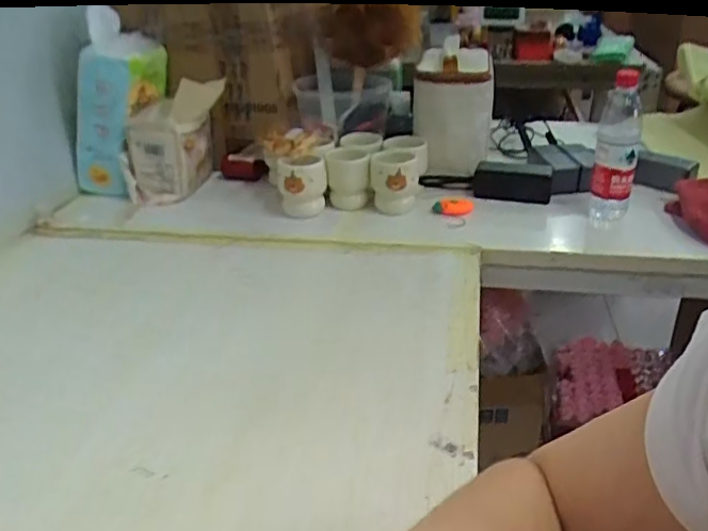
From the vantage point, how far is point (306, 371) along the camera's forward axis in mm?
634

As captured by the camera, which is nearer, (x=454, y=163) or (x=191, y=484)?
(x=191, y=484)

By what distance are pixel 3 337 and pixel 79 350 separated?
0.119 metres

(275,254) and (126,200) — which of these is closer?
(275,254)

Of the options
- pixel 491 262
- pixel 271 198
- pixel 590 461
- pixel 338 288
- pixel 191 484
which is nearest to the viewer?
pixel 590 461

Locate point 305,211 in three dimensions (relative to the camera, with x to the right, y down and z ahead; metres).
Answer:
(-0.075, -0.084, 0.966)

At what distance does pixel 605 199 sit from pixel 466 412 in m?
0.522

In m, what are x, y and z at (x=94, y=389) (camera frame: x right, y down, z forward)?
(-0.257, 0.124, 0.630)

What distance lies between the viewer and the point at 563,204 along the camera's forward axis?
3.286 ft

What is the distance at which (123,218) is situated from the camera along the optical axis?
99.9 centimetres

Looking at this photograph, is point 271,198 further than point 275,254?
Yes

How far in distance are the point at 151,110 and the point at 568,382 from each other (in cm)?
99.7

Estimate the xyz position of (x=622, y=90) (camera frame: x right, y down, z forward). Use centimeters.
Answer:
(38.0, -24.8, 84.6)

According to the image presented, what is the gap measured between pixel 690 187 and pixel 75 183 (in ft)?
3.369

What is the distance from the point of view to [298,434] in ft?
1.800

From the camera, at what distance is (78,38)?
3.389 feet

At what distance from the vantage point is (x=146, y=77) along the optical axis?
1.112 m

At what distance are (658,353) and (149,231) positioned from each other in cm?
115.4

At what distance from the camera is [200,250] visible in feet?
2.994

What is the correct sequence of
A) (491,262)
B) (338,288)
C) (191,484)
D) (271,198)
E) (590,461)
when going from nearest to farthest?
(590,461)
(191,484)
(338,288)
(491,262)
(271,198)

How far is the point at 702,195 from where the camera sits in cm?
88.6

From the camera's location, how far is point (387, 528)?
47.1 cm

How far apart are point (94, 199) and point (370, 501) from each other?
0.812 meters
